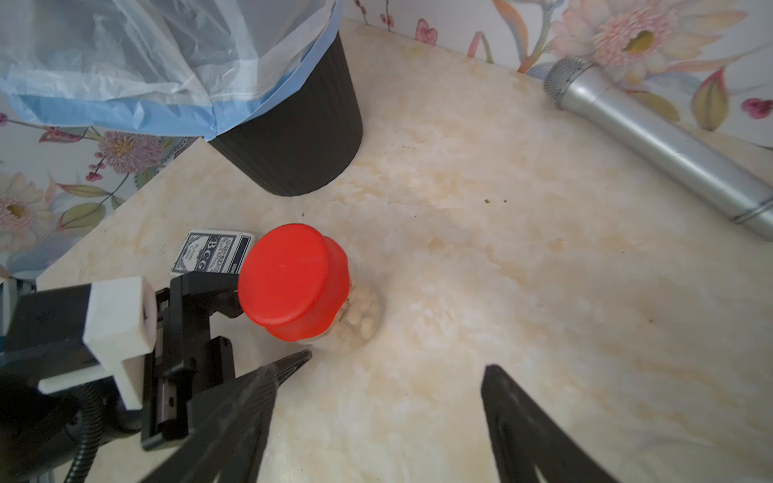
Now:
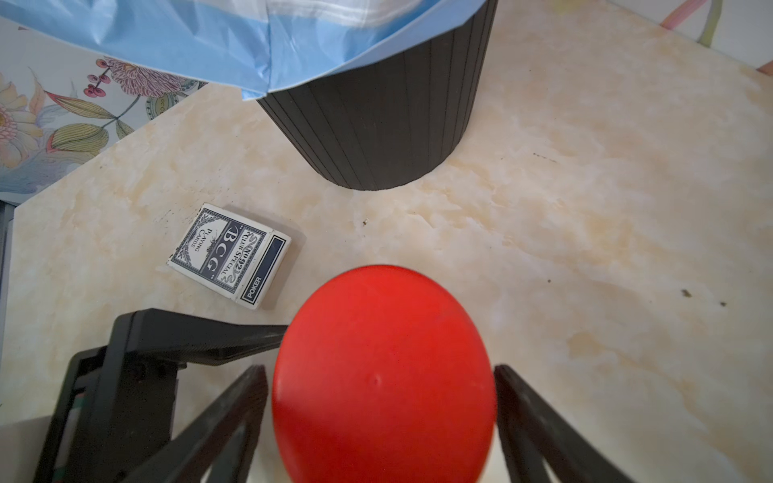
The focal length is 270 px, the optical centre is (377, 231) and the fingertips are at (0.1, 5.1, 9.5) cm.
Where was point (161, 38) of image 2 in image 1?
[164, 122]
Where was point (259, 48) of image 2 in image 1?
[210, 117]
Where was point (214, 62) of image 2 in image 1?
[189, 127]
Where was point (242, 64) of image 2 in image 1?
[203, 125]
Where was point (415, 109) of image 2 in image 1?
[308, 133]
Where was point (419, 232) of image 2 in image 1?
[338, 210]
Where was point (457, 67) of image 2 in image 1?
[324, 107]
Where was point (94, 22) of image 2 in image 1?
[134, 120]
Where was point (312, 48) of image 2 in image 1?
[234, 112]
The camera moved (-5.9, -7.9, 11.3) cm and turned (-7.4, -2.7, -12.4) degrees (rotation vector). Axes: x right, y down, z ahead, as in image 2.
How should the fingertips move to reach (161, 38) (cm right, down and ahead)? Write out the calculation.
Match in image 1: (164, 122)
Lens distortion: small
Corrected for the turn = (164, 122) rotated by (7.4, 2.7, 12.4) degrees = (202, 39)
Parallax in x = 202 − 161 = 41 px
Pixels from centre = 202 − 377 = -175 px
Depth = (focal length × move right − pixels from centre × move ahead) ÷ parallax = (270 × (-5.9) − (-175) × 11.3) ÷ 41 = (-1593 − (-1977.5)) ÷ 41 = 384.5 ÷ 41 = 9.4 cm
Right of the camera ≈ -7.5 cm
Down from the camera ≈ -6.2 cm
From the fingertips = (right, down, depth) − fingertips = (-7.5, -6.2, 9.4) − (0.1, 5.1, 9.5) = (-7.6, -11.3, -0.1) cm
Would the fingertips close on that exact spot? no
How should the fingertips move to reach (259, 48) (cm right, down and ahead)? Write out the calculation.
Match in image 1: (210, 117)
Lens distortion: small, but non-square pixels can throw off triangulation
Depth ≈ 10.2 cm
Right of the camera ≈ -4.4 cm
Down from the camera ≈ -6.4 cm
From the fingertips = (right, down, depth) − fingertips = (-4.4, -6.4, 10.2) − (0.1, 5.1, 9.5) = (-4.5, -11.5, 0.7) cm
Would the fingertips close on that exact spot? no
